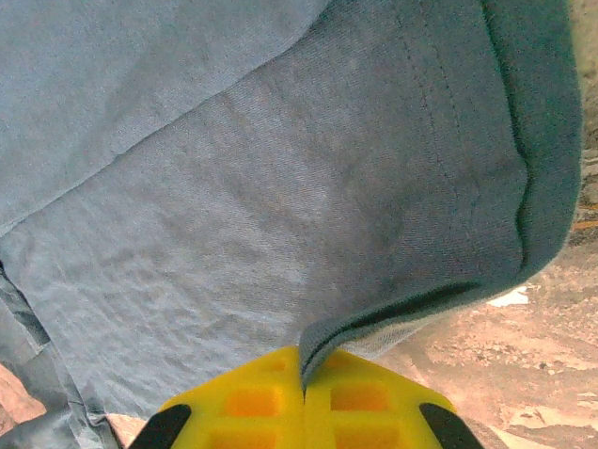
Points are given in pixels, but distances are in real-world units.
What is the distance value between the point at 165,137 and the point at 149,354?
0.165 metres

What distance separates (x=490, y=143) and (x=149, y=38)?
11.9cm

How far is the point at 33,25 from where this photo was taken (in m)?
0.163

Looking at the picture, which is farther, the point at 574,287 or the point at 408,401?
the point at 574,287

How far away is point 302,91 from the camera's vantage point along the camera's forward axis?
111 mm

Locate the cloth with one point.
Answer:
[373, 323]

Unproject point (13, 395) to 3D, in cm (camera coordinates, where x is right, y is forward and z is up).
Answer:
(-45.6, 58.3, -27.4)

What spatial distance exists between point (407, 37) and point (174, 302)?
17.2 centimetres

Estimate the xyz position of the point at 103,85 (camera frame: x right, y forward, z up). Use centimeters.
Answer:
(-8.3, 15.5, 5.9)

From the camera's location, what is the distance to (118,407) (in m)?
0.335

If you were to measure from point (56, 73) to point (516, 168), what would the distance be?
19.2 cm

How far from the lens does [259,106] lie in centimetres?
12.1

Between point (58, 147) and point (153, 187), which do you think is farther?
point (58, 147)

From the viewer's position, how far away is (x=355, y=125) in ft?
0.350

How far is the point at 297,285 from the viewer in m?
0.147

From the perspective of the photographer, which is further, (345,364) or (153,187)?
(153,187)

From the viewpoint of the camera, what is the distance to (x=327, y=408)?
0.063m

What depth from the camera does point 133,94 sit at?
0.487 feet
